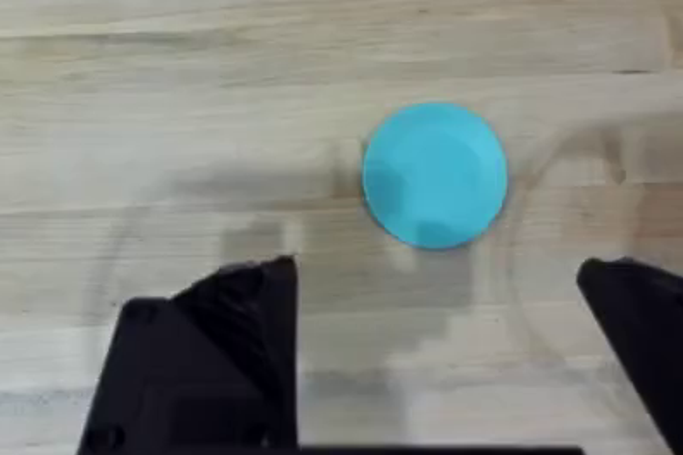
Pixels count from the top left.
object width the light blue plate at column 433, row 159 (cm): 11.3
